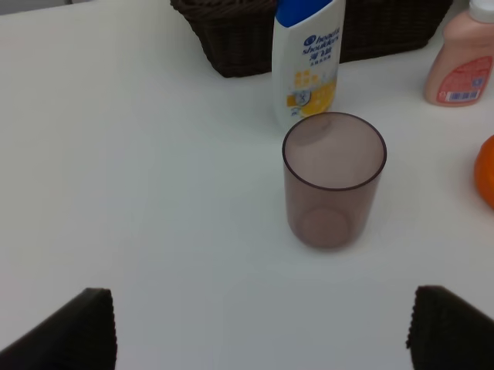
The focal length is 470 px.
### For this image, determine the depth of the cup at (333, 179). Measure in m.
It's about 0.368 metres away.

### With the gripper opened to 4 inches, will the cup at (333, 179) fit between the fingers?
Yep.

